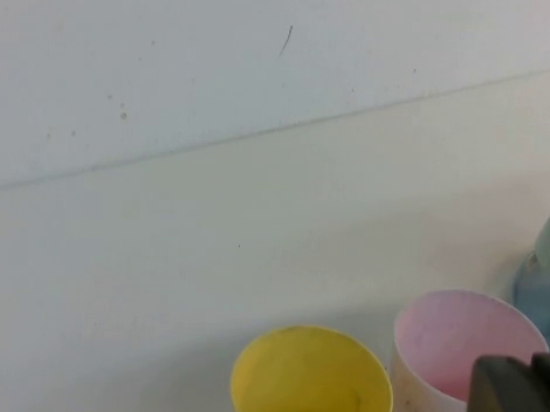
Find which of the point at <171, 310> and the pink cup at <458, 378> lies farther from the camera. point at <171, 310>
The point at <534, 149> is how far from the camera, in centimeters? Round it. 70
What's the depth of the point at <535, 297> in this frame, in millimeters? 530
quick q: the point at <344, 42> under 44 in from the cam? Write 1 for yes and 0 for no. 1
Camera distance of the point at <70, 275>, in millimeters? 518
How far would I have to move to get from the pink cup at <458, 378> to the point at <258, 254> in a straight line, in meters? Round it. 0.19
